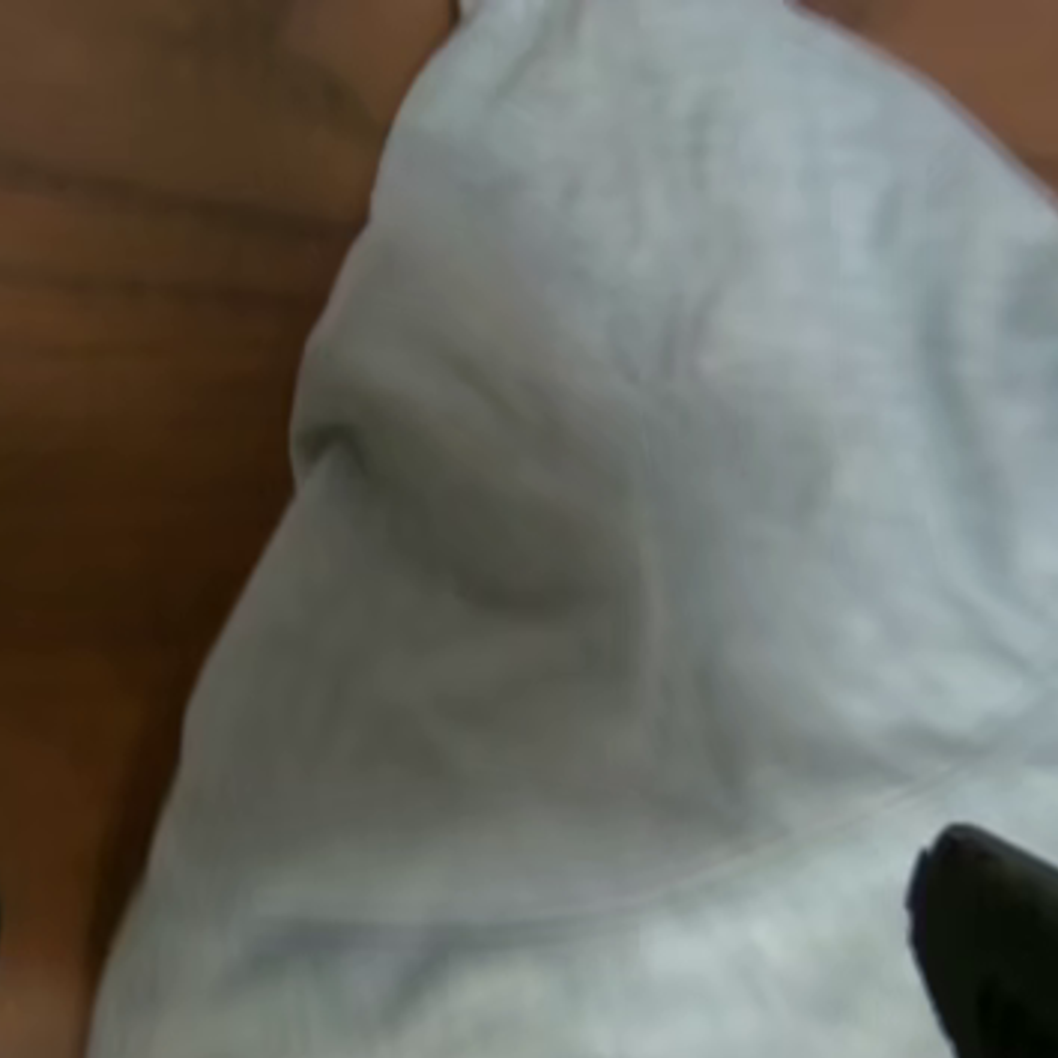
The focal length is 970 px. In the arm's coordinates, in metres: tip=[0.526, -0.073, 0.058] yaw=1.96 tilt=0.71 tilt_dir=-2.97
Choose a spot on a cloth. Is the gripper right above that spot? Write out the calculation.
Cloth: pixel (829, 539)
Going straight down, the gripper lands at: (376, 839)
Offset right in the picture ≈ 0.082 m
Offset up in the picture ≈ 0.053 m
Picture right, in the arm's axes = (cos(yaw), sin(yaw)) = (cos(1.96), sin(1.96)) = (-0.379, 0.925)
Picture up, in the arm's axes = (-sin(yaw), cos(yaw)) = (-0.925, -0.379)
Move = offset right × picture right + offset up × picture up = 0.082 × (-0.379, 0.925) + 0.053 × (-0.925, -0.379) = (-0.080, 0.056) m
Target = tip + move = (0.526, -0.073) + (-0.080, 0.056) = (0.446, -0.017) m
Length of the move = √((-0.080)² + 0.056²) = 0.098 m
Lined up (within 0.02 m)? 0.098 ≥ 0.02, so no
